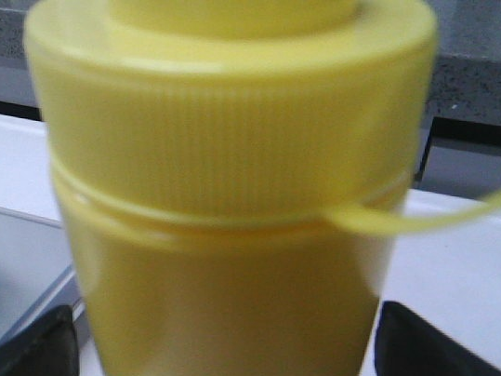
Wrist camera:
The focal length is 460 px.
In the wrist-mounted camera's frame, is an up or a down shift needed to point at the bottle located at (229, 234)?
up

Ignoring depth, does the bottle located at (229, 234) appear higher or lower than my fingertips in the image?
higher

